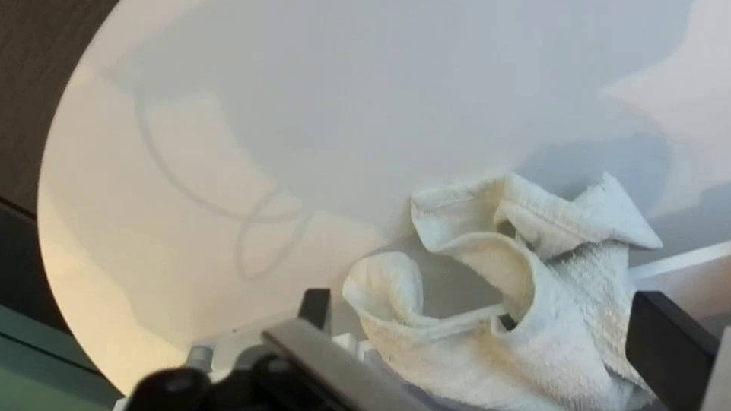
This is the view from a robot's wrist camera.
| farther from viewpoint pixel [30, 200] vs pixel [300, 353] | pixel [30, 200] |
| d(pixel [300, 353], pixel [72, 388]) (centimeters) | 148 |
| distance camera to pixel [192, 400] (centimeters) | 10 |
